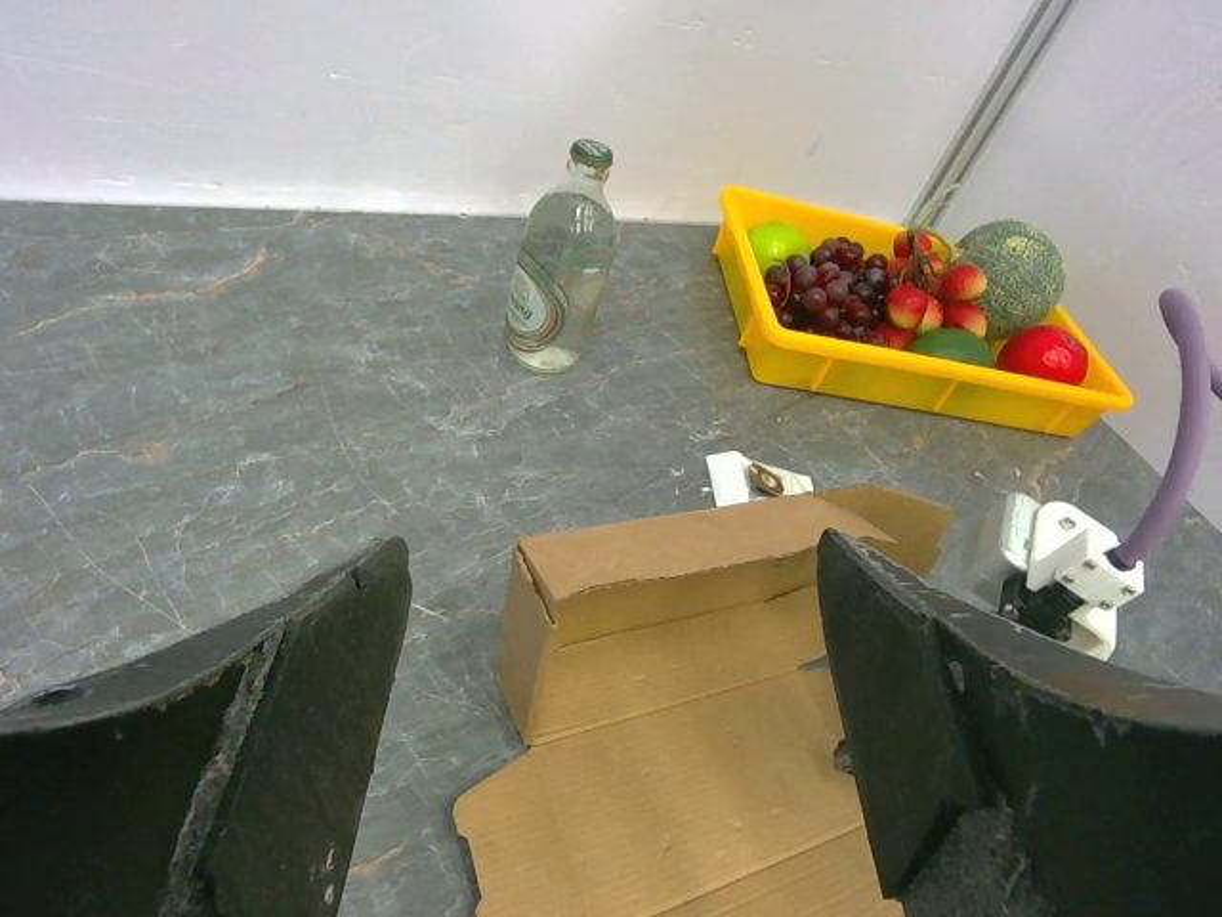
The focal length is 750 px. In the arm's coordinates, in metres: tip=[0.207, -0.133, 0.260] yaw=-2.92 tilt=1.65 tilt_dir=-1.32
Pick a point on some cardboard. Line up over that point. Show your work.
Cardboard: at (676, 788)
Where the gripper would land: (465, 907)
Error right in the image ≈ 0.099 m
Error up in the image ≈ 0.061 m
Image right, in the arm's axes = (cos(yaw), sin(yaw)) = (cos(-2.92), sin(-2.92)) = (-0.976, -0.220)
Image up, in the arm's axes = (-sin(yaw), cos(yaw)) = (0.220, -0.976)
Move = error right × image right + error up × image up = 0.099 × (-0.976, -0.220) + 0.061 × (0.220, -0.976) = (-0.083, -0.081) m
New position = tip + move = (0.207, -0.133) + (-0.083, -0.081) = (0.124, -0.214) m
Distance to move = √((-0.083)² + (-0.081)²) = 0.116 m
Lined up to begin with (within 0.02 m)? 0.116 ≥ 0.02, so no
